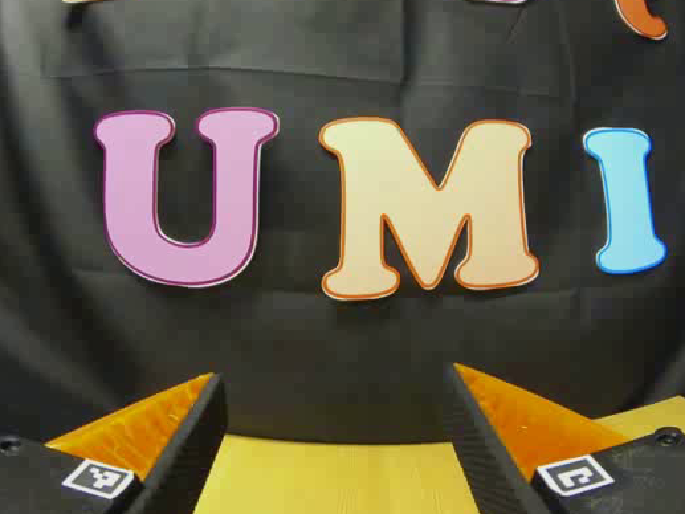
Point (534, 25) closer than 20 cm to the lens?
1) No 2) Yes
1
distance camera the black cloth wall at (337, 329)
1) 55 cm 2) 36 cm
1
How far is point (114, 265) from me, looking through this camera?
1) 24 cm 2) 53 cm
2
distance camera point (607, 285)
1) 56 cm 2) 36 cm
1
